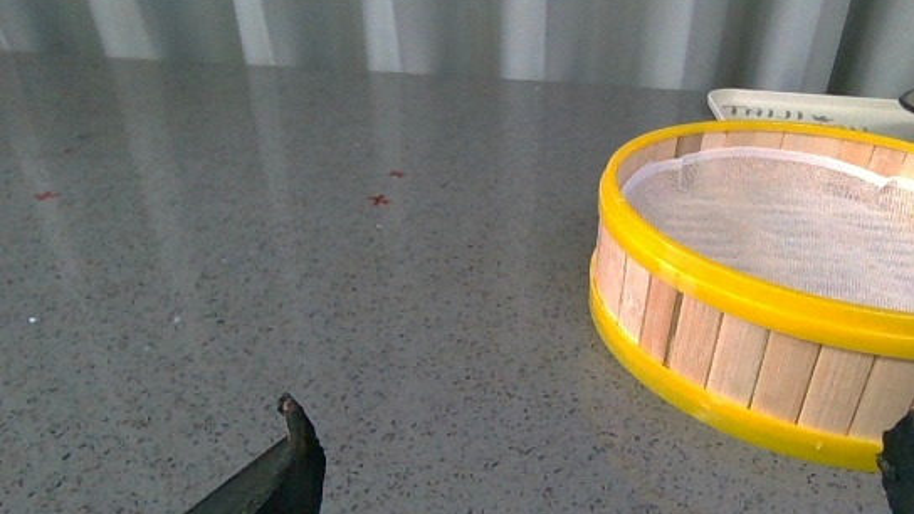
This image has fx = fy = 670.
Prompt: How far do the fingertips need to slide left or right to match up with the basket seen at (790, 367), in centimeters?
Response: I'd say 8.1cm right.

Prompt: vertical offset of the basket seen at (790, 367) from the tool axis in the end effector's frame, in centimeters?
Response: It's 6.7cm down.

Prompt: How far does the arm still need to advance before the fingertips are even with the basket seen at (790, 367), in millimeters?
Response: 117mm along the approach axis.

